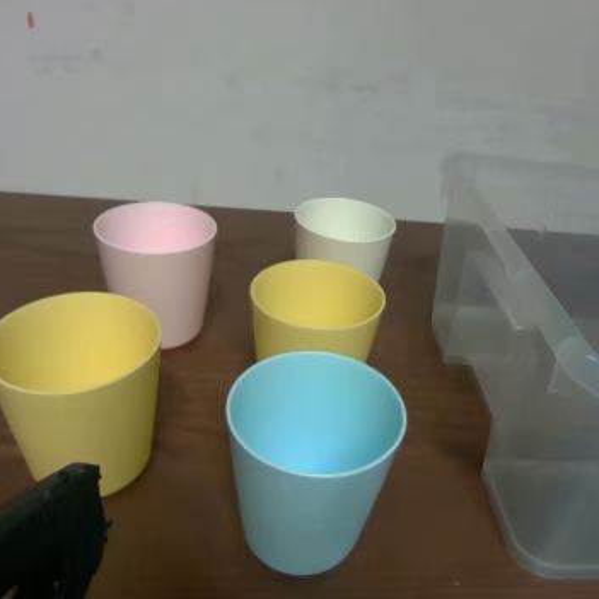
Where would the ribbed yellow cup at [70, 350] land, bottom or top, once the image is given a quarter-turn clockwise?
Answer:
top
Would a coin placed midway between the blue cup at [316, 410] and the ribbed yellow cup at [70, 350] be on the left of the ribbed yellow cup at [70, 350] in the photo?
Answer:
no
